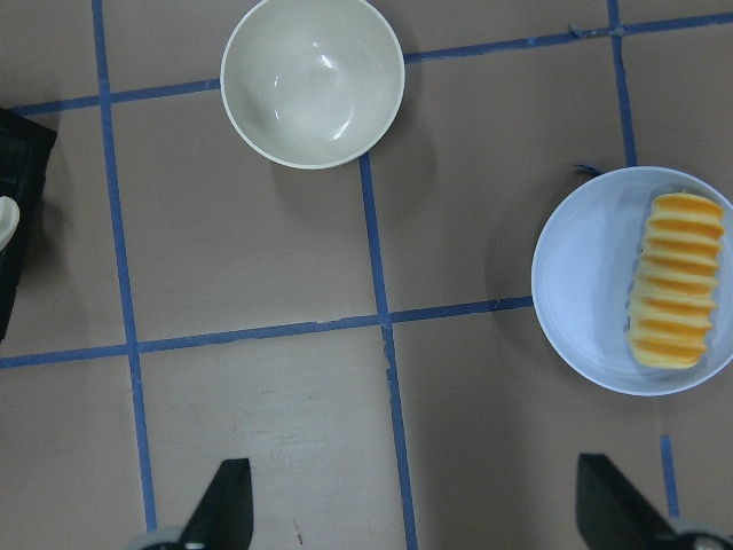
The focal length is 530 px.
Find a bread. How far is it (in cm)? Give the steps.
Pixel: (670, 303)
Opposite edges: (661, 366), (690, 193)
Size in the image = √((690 - 661)² + (366 - 193)²) = 175 px
Actual size ≈ 15.0 cm
Distance from the camera = focal length × actual size / size in the image = 530 × 15.0 / 175 = 45.4 cm
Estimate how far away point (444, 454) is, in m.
0.492
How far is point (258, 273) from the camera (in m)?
0.500
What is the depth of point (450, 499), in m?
0.492
